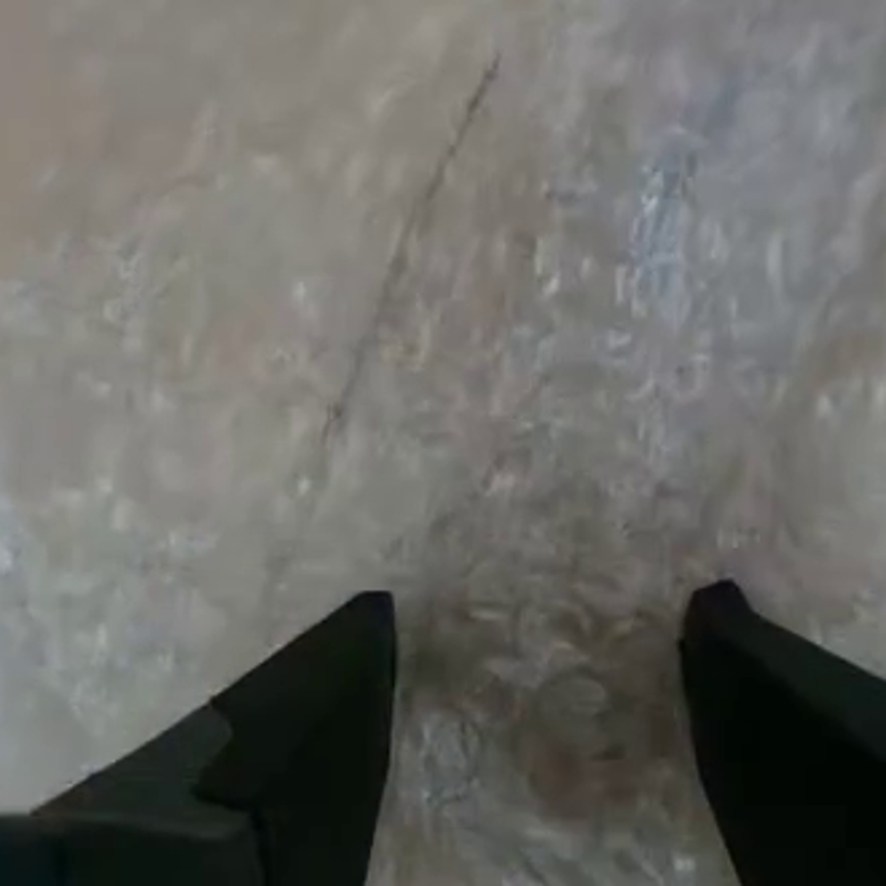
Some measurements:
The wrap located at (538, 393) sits 31 mm from the gripper's fingertips.
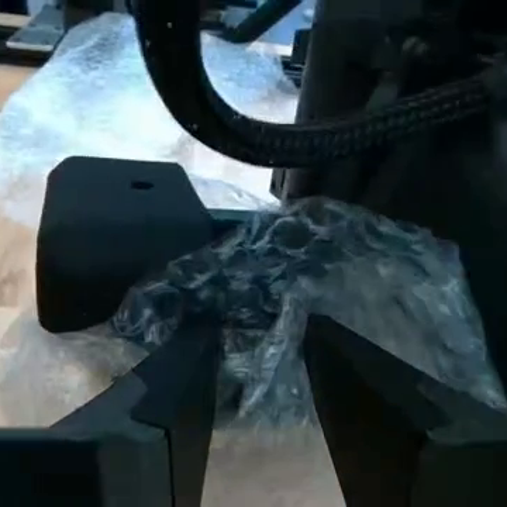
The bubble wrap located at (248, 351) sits 6 mm from the gripper's fingertips.
